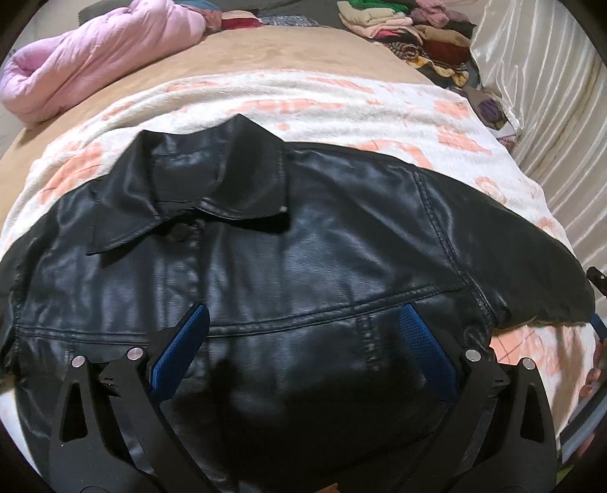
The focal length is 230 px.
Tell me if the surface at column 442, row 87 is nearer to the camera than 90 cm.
No
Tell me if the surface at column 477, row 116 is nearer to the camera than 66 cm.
No
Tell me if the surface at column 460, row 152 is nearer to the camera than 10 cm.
No
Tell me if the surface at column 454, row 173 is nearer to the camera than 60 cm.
Yes
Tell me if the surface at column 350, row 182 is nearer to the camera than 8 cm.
No
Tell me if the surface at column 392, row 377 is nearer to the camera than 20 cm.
Yes
